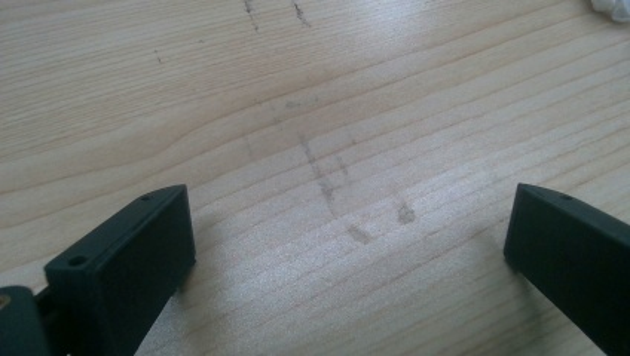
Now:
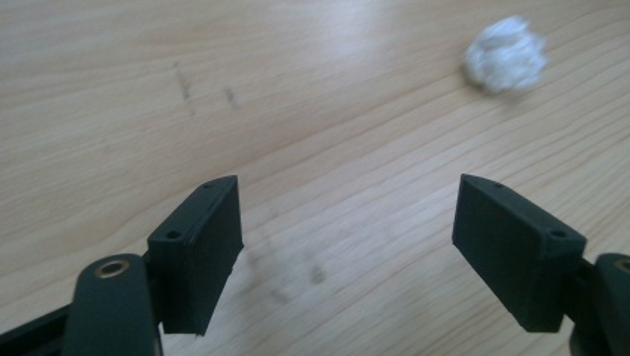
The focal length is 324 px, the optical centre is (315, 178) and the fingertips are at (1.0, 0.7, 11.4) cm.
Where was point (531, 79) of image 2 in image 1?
out of view
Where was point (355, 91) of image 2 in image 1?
[447, 13]
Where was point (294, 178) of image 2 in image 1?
[376, 104]
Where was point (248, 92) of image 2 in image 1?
[320, 8]
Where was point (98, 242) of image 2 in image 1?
[150, 156]
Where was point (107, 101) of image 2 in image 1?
[161, 10]
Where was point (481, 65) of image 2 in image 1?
out of view
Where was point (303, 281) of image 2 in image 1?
[388, 218]
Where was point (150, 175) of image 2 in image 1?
[208, 90]
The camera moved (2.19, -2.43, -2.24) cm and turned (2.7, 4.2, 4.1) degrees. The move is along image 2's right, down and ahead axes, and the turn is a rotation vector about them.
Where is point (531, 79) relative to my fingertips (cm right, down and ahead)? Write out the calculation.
In image 1: out of view, so can't triangulate
Depth by eye ≈ 16.4 cm
Right of the camera ≈ 11.1 cm
Down from the camera ≈ -5.1 cm
Offset = (right, down, depth) - fingertips = (11.1, -5.1, 16.4) - (1.0, 0.7, 11.4) = (10.1, -5.8, 5.0) cm
Would the fingertips close on that exact spot? no
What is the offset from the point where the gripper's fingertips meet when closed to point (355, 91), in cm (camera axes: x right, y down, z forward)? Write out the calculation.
In image 1: (447, 13)
Lens distortion: small
With the camera's turn undone = (447, 13) rotated by (-2.7, -4.2, -4.1) degrees = (407, 28)
Shift in y = 28 - 91 = -63 px
Pixels from centre = 28 - 178 = -150 px
Depth = (focal length · move down - pixels from centre · move ahead) / shift = (324 · (-2.43) - (-150) · (-2.24)) / (-63) = (-787.32 - 336) / (-63) = -1123.32 / (-63) = 17.8 cm
Right of the camera = (x - centre x) · depth / focal length = (355 - 315) · 17.8 / 324 = 2.2 cm
Down from the camera = (y - centre y) · depth / focal length = (91 - 178) · 17.8 / 324 = -4.8 cm
Offset = (right, down, depth) - fingertips = (2.2, -4.8, 17.8) - (1.0, 0.7, 11.4) = (1.2, -5.5, 6.4) cm
Would the fingertips close on that exact spot? no
